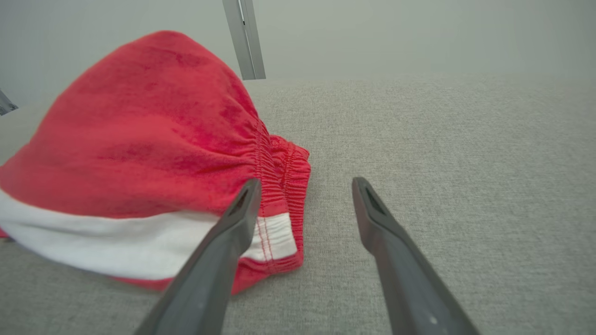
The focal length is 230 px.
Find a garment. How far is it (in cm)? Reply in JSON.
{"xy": [139, 148], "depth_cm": 10.9}
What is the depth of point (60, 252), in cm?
10.5
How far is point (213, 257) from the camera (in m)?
0.07
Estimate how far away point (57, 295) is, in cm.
13.3
